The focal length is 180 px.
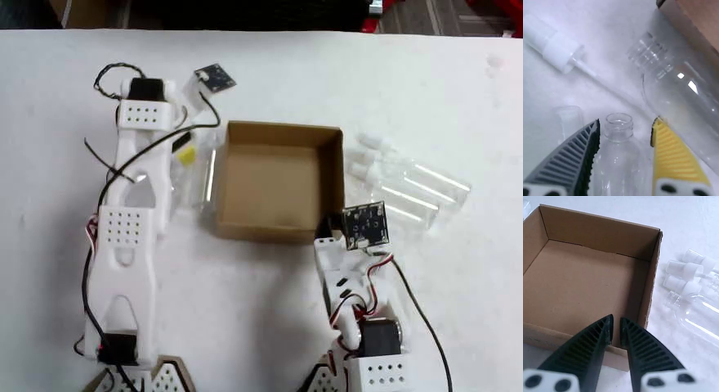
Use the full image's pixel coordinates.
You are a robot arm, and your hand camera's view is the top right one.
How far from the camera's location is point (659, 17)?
127 mm

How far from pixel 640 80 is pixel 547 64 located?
73mm

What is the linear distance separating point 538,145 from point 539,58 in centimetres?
7.8

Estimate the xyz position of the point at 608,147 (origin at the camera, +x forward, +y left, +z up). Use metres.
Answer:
(0.143, 0.009, -0.038)

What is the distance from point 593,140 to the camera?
117 mm

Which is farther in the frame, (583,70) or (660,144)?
(583,70)

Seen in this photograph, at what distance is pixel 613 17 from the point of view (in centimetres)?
12.9

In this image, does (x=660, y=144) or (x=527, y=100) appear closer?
(x=660, y=144)

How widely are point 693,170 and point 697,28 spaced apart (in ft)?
0.286

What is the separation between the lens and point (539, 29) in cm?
12.7

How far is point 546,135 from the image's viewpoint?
159 millimetres

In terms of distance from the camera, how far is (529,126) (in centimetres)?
15.9

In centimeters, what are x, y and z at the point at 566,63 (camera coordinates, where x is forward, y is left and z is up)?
(12.7, 3.8, 2.4)

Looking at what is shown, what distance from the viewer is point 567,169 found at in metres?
0.089

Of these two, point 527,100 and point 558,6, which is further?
point 527,100

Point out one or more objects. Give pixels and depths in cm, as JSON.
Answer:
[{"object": "larger bottle", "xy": [687, 94], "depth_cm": 14.1}, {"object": "small uncapped bottle", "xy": [618, 151], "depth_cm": 14.3}]

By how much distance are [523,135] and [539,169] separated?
88mm

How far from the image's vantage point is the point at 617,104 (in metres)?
0.147
